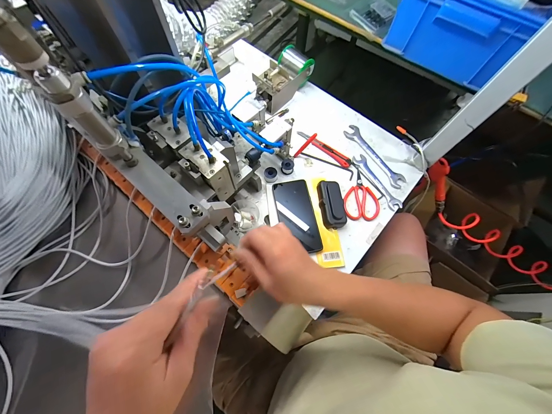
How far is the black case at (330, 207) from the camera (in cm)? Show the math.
Edges: (326, 180), (336, 229)
Real size parallel to the image plane ~ 10.8 cm
Size in pixels = sqrt((336 - 326)**2 + (229 - 180)**2) = 50 px
Focal length ~ 230 px
Distance = focal length * real size / size in pixels = 230 * 10.8 / 50 = 49.7 cm
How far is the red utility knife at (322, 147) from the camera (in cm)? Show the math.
Edges: (297, 151), (352, 163)
Real size parallel to the image plane ~ 13.8 cm
Size in pixels = sqrt((352 - 297)**2 + (163 - 151)**2) = 56 px
Distance = focal length * real size / size in pixels = 230 * 13.8 / 56 = 56.7 cm
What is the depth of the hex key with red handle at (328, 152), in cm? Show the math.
Edges: (295, 153), (352, 177)
Real size parallel to the image plane ~ 14.5 cm
Size in pixels = sqrt((352 - 295)**2 + (177 - 153)**2) = 62 px
Distance = focal length * real size / size in pixels = 230 * 14.5 / 62 = 53.8 cm
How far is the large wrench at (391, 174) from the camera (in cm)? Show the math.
Edges: (349, 125), (403, 183)
Real size parallel to the image plane ~ 19.6 cm
Size in pixels = sqrt((403 - 349)**2 + (183 - 125)**2) = 79 px
Distance = focal length * real size / size in pixels = 230 * 19.6 / 79 = 57.1 cm
